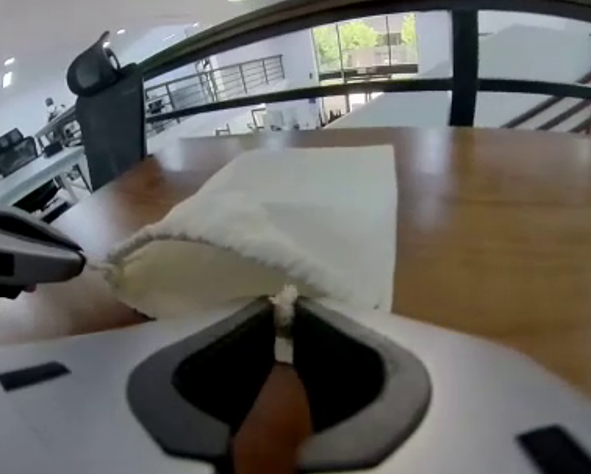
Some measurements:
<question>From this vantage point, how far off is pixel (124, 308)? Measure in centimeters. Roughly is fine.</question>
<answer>It's about 19 cm away.</answer>
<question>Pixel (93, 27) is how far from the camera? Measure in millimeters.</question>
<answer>The camera is 2132 mm from pixel (93, 27).</answer>
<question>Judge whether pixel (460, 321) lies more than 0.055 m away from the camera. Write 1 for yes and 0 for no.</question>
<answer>1</answer>
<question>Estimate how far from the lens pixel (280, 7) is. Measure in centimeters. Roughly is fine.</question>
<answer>Close to 38 cm.</answer>
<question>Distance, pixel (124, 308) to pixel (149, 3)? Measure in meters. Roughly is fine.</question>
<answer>5.31 m</answer>
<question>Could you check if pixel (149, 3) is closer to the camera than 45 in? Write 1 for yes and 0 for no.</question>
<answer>0</answer>
